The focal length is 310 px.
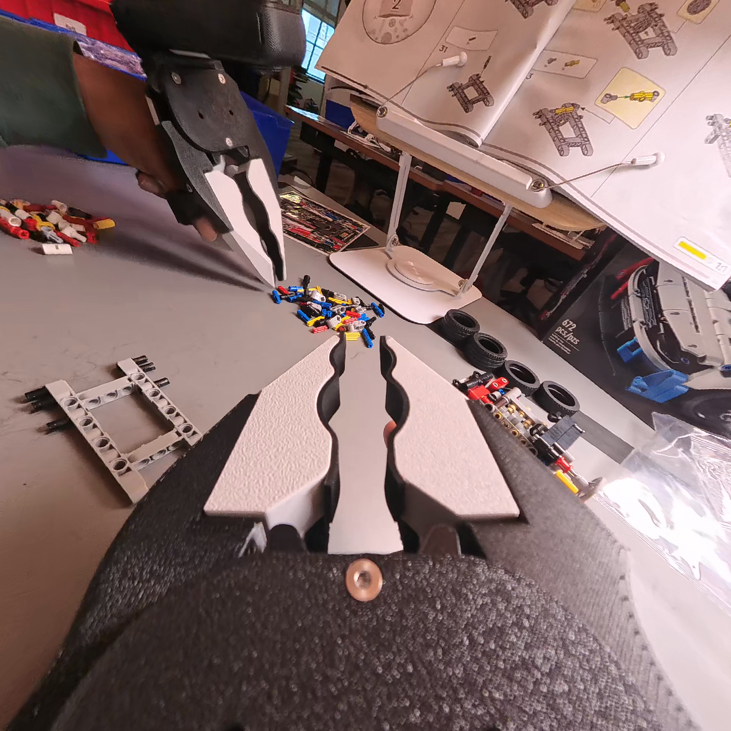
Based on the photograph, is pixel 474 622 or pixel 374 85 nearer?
pixel 474 622

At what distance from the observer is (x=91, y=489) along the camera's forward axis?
14.2cm

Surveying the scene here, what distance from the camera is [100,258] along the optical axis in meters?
0.260

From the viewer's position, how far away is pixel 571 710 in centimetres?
3.8

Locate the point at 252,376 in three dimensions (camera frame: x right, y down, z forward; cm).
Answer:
(-8.2, 0.8, 22.2)

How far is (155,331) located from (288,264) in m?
0.181

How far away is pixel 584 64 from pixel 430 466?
392 millimetres

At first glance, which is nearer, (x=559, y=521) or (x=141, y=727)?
(x=141, y=727)

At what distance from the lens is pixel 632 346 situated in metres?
0.365

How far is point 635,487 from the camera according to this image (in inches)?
9.40

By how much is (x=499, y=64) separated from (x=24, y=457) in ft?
1.516

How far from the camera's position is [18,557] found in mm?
119

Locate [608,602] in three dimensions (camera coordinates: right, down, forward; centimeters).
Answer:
(4.0, 3.9, 5.1)

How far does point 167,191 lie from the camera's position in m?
0.244

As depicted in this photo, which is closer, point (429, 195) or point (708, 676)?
point (708, 676)

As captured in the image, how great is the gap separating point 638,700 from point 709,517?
30.4 centimetres

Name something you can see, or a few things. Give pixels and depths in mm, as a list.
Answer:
- plastic bag (680, 494): 241 mm
- instruction booklet (554, 79): 280 mm

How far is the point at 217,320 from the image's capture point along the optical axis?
25.3 cm
